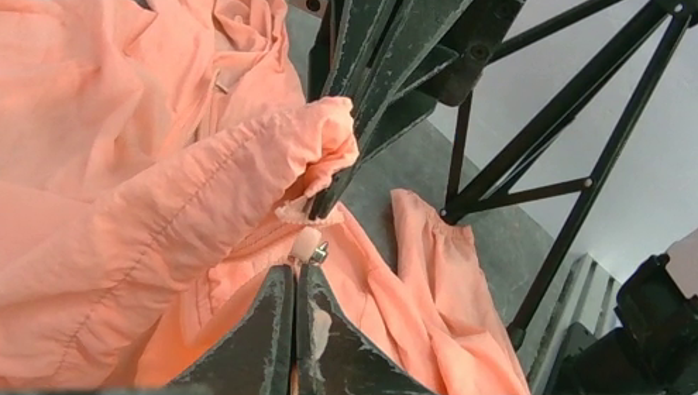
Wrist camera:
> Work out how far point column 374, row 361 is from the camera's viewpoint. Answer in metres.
Its depth is about 0.088 m.
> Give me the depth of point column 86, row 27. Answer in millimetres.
Point column 86, row 27 sits about 466 mm away.
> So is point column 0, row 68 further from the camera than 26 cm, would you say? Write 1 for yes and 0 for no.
1
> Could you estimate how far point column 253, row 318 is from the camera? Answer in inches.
Point column 253, row 318 sits about 4.2 in away.
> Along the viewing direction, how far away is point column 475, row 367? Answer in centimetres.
44.5 cm from the camera.
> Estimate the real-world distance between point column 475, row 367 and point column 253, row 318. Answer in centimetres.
I get 36.9 cm.
